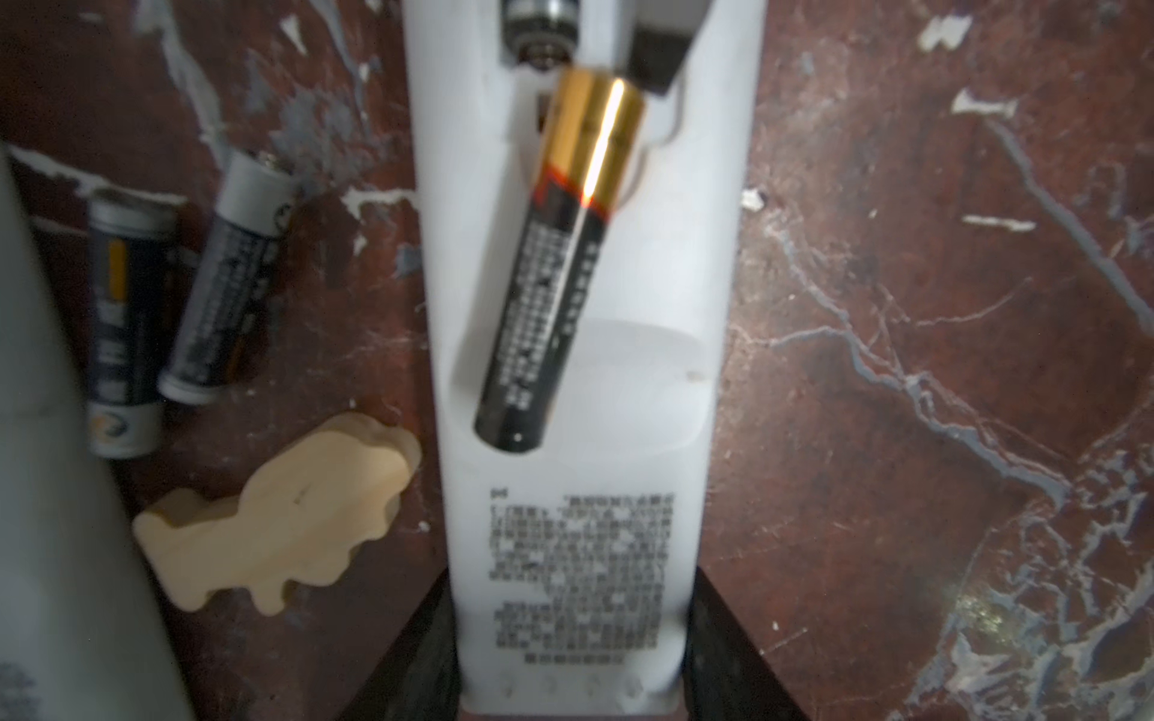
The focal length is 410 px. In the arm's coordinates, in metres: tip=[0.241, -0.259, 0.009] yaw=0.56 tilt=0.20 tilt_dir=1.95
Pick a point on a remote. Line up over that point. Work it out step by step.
Remote: at (580, 530)
Going straight down, the gripper lands at: (571, 593)
Offset right in the image ~ 0.001 m
Offset up in the image ~ 0.028 m
Image right, in the arm's axes = (cos(yaw), sin(yaw)) = (cos(0.56), sin(0.56)) = (0.847, 0.531)
Image up, in the arm's axes = (-sin(yaw), cos(yaw)) = (-0.531, 0.847)
Move = offset right * image right + offset up * image up = 0.001 * (0.847, 0.531) + 0.028 * (-0.531, 0.847) = (-0.014, 0.024) m
New position = tip + move = (0.241, -0.259) + (-0.014, 0.024) = (0.227, -0.235) m
Length of the move = sqrt((-0.014)**2 + 0.024**2) = 0.028 m
Lined up before moving (within 0.02 m)? 0.028 >= 0.02, so no
